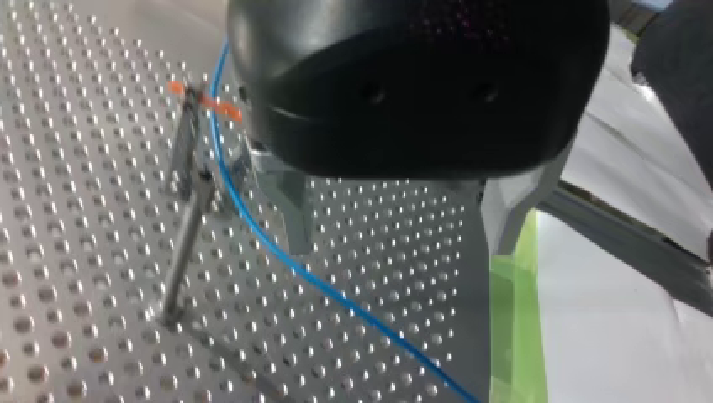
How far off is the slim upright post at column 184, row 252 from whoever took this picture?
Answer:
Roughly 10.2 inches from the viewpoint.
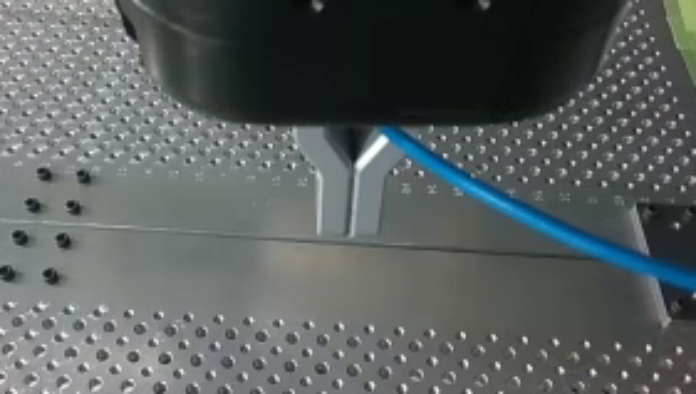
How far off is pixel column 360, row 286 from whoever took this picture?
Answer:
Roughly 20.5 inches from the viewpoint.
